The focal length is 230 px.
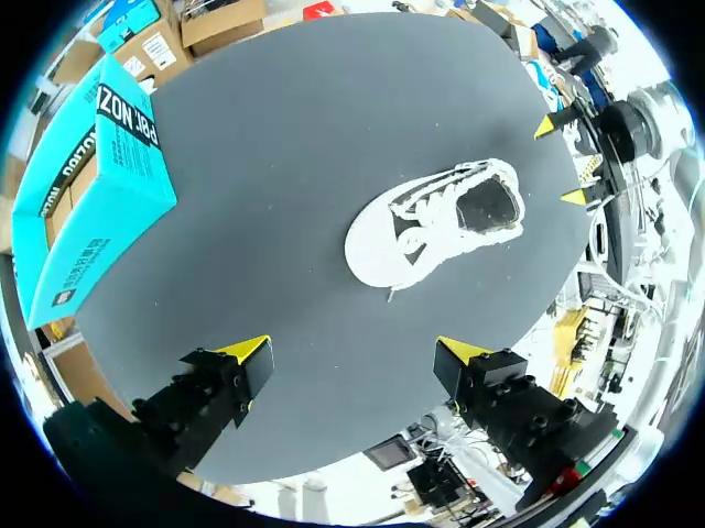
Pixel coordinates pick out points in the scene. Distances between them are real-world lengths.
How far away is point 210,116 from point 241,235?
0.569 feet

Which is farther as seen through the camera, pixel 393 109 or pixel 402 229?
pixel 393 109

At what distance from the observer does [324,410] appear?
276mm

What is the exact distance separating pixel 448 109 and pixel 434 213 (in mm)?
215

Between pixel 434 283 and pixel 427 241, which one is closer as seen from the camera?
pixel 427 241

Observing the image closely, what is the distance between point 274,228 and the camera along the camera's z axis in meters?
0.248

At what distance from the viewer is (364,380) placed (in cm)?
28.4

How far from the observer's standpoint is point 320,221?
0.258 metres

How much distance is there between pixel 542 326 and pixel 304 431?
6.742 feet

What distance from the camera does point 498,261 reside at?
31.7 cm

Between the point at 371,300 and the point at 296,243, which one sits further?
the point at 371,300

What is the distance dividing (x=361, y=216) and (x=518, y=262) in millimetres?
289

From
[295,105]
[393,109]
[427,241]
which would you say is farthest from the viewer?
[393,109]

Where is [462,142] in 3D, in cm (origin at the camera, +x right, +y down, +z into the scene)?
(16.1, -17.3, 29.1)

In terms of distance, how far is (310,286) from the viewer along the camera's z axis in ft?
0.854

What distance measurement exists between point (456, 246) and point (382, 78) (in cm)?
26.1

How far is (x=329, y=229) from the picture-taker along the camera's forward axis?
261mm

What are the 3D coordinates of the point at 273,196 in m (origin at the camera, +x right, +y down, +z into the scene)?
(-0.091, -0.070, 0.245)

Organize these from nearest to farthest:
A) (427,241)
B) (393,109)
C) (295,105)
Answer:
(427,241), (295,105), (393,109)

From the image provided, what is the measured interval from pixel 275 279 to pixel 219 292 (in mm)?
72

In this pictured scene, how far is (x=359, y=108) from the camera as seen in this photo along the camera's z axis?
0.846ft

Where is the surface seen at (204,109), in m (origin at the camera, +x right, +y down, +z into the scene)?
(-0.202, -0.200, 0.215)

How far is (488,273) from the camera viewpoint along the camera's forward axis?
0.313m
